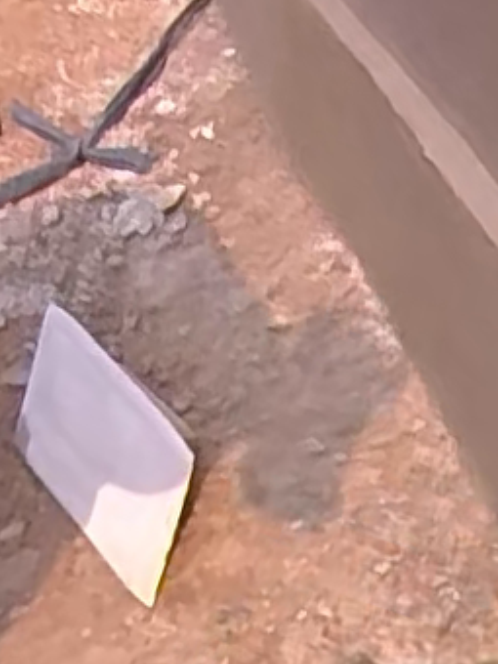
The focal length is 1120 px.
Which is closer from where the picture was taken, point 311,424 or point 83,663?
point 83,663

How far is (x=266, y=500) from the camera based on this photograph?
0.54 m

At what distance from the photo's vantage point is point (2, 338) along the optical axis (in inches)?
27.45

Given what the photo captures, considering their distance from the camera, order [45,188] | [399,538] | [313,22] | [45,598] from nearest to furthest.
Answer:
[399,538]
[45,598]
[313,22]
[45,188]

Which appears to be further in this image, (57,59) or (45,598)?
(57,59)

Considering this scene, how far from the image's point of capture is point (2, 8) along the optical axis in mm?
1010

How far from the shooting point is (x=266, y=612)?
49.3 centimetres

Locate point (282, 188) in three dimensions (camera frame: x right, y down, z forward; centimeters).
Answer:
(2.2, -9.5, 74.1)

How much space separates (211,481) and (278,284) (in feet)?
0.51

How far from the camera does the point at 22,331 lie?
0.70m

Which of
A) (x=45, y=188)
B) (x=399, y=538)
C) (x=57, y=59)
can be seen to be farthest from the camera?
(x=57, y=59)

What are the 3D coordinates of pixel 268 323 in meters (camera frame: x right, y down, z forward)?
(0.011, -0.005, 0.645)

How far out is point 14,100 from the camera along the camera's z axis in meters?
0.88

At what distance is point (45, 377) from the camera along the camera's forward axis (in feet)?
1.98

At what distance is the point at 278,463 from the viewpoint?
1.830 feet

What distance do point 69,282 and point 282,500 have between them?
262 millimetres

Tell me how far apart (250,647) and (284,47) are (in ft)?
1.29

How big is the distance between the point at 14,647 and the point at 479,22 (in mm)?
343

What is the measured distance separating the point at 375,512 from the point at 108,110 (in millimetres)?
460

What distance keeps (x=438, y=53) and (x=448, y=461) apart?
18.7 cm

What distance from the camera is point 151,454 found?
1.686ft

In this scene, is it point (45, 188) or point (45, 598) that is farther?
point (45, 188)

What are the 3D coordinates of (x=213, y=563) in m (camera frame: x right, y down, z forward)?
(-0.016, 0.106, 0.523)
